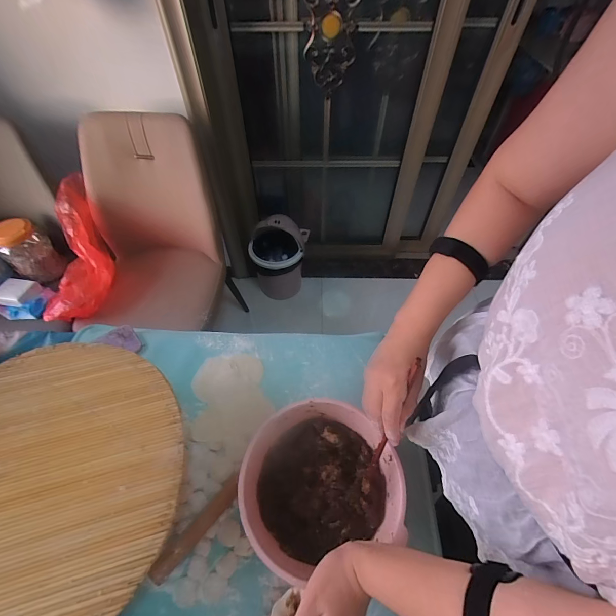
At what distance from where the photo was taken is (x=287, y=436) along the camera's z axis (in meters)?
0.501

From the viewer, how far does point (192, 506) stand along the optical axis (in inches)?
18.75

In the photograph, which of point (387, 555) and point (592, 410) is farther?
point (387, 555)

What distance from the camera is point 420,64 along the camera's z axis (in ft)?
4.007

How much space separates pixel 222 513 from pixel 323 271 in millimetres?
1501

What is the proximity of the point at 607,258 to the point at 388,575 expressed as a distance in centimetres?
32.5

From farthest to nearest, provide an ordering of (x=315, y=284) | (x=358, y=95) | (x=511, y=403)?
(x=315, y=284) → (x=358, y=95) → (x=511, y=403)

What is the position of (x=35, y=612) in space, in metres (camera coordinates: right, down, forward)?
(-0.286, 0.320, 0.332)

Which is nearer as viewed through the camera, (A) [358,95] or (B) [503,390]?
(B) [503,390]

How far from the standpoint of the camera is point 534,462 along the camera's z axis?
8.82 inches

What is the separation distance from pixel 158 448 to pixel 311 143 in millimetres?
1432

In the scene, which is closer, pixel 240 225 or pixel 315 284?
pixel 240 225

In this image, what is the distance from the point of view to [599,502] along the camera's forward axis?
0.547ft

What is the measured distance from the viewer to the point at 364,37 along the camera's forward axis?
112.0cm

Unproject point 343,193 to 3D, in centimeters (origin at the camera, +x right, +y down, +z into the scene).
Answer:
(18.8, -61.0, 169.0)

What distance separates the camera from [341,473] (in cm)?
46.4

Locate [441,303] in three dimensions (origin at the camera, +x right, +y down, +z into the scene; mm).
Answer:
(161, -5, 381)

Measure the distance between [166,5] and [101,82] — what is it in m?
0.453

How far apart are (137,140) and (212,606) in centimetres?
122.2

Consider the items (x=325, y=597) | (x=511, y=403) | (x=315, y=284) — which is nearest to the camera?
(x=511, y=403)

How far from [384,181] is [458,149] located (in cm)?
40.1

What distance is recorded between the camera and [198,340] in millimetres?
668

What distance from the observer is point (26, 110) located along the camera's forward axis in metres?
1.384
